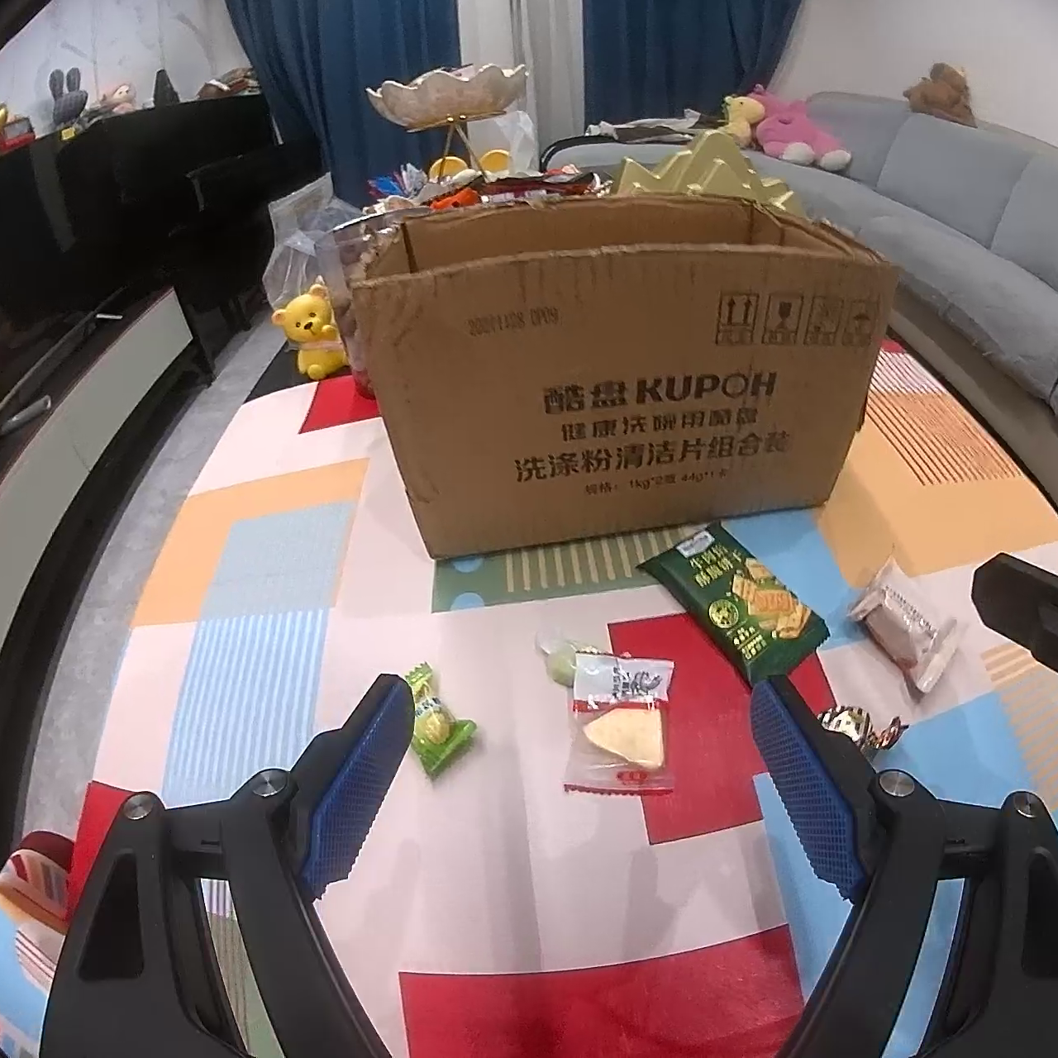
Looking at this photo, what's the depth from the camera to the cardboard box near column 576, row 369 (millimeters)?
191 mm
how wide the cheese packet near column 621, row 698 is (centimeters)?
3.8 cm
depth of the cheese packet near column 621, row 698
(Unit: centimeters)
20.5 cm
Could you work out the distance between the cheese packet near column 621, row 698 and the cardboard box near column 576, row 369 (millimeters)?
134 mm
